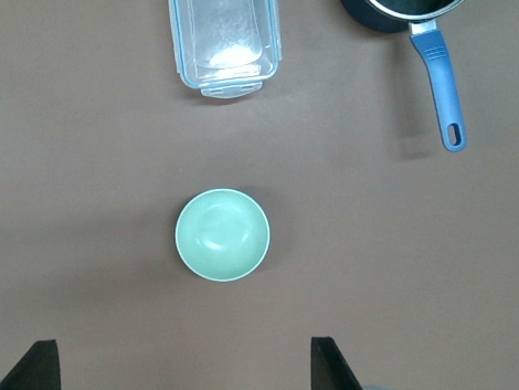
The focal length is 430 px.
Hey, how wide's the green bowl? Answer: approx. 13.8 centimetres
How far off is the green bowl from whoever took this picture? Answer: approx. 65.1 centimetres
